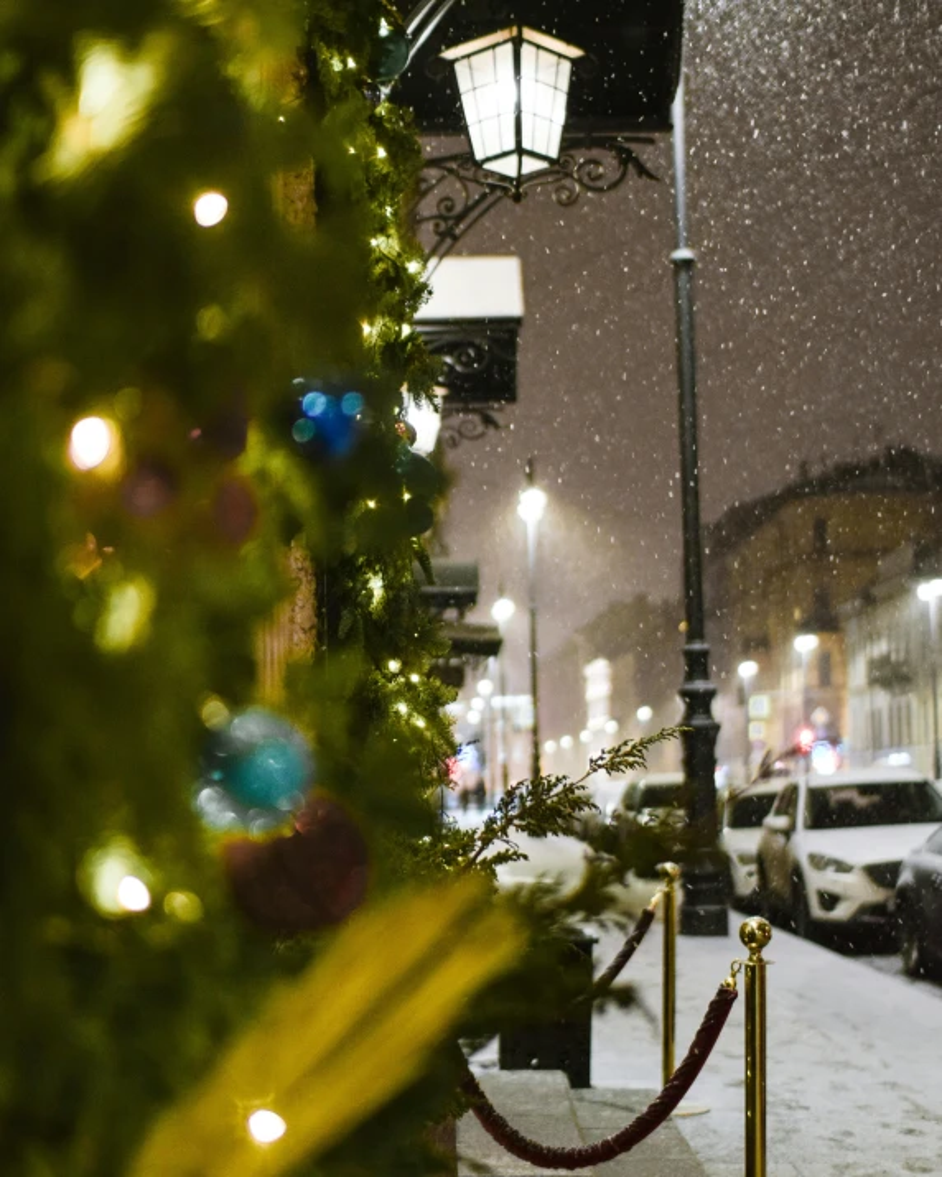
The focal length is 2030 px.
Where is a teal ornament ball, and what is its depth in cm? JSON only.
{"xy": [254, 772], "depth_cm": 119.4}
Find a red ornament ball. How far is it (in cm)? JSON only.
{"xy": [302, 871], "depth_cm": 122.0}
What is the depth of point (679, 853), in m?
1.297
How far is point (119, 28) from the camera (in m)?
1.124
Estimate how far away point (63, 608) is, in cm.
111.6
